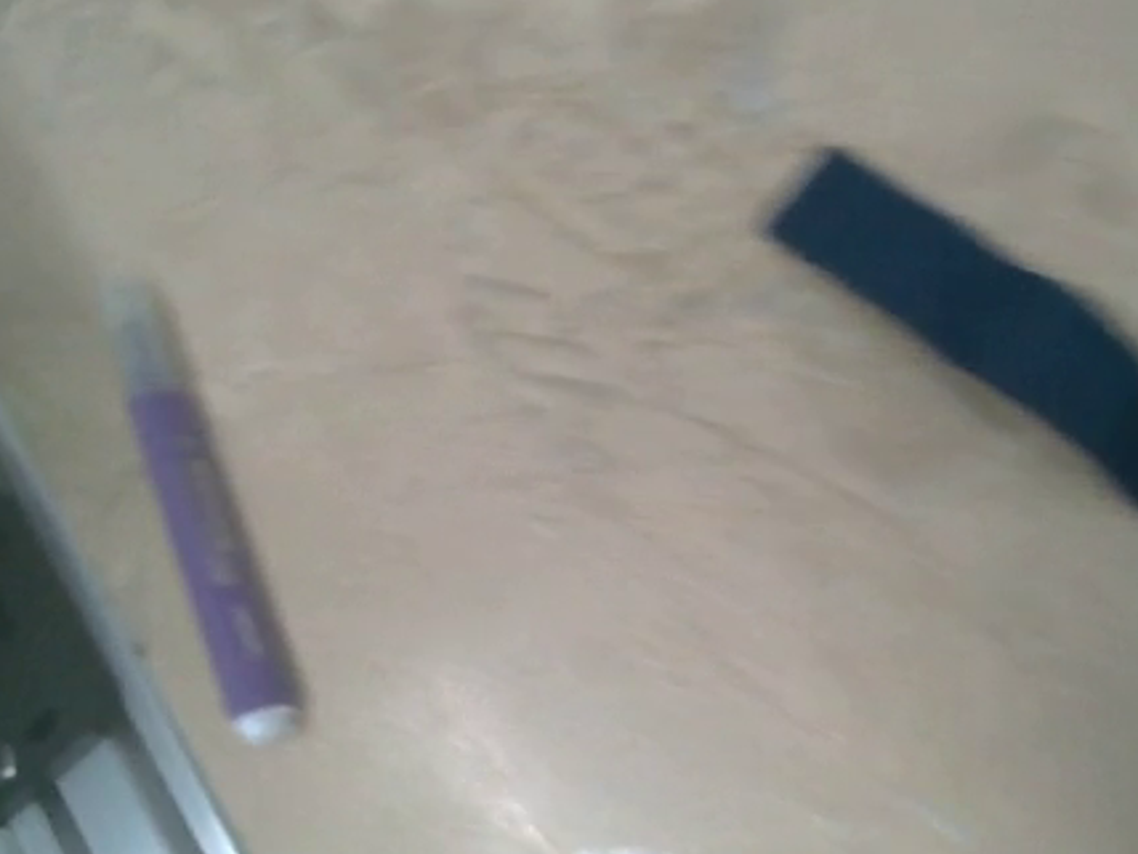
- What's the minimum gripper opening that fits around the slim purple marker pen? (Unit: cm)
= 1.9
